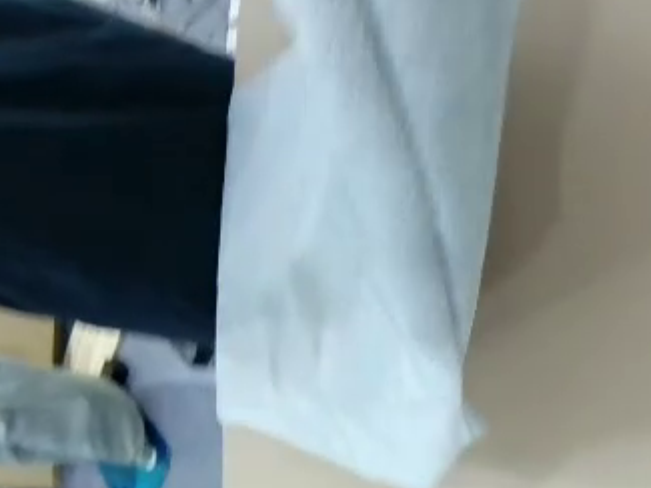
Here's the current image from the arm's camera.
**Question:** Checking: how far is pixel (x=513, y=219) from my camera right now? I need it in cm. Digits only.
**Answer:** 43.6

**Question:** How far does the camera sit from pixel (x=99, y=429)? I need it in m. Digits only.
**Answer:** 1.971

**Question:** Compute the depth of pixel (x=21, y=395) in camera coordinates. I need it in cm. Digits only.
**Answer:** 182.7

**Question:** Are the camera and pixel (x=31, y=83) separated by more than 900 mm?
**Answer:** no

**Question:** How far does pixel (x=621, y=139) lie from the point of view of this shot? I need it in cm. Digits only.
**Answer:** 39.6

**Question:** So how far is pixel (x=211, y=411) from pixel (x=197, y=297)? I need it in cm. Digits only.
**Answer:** 136.1

